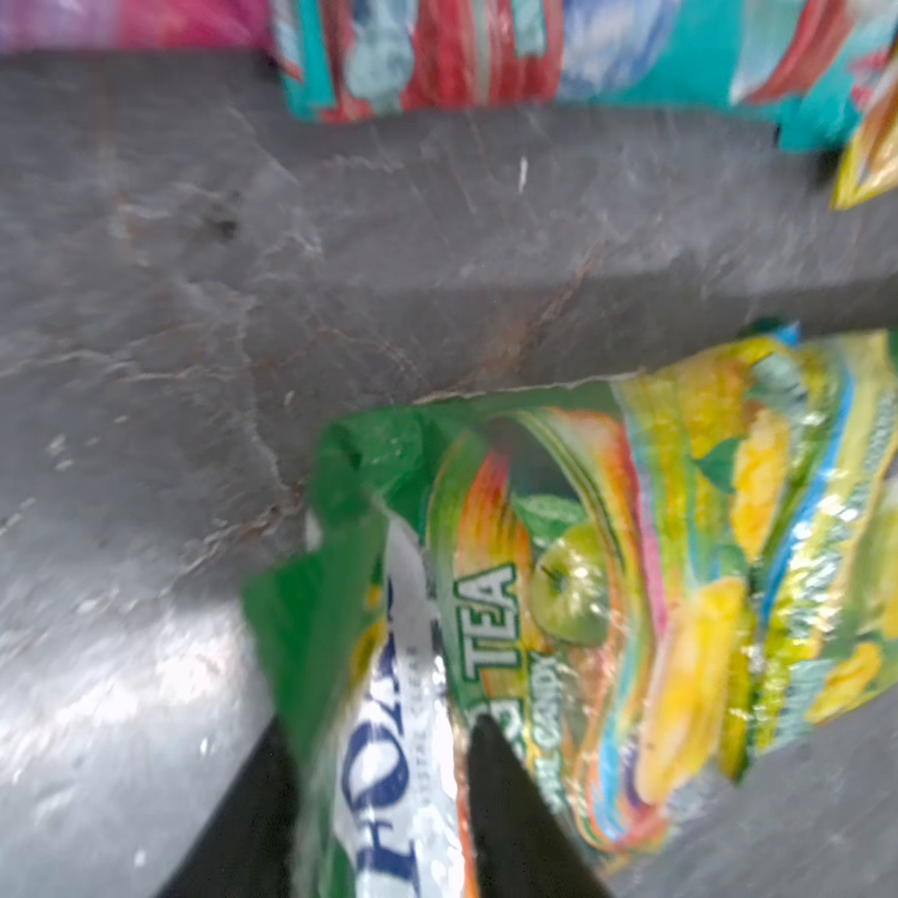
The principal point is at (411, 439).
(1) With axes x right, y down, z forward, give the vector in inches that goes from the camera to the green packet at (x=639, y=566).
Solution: (1.9, 0.8, 3.7)
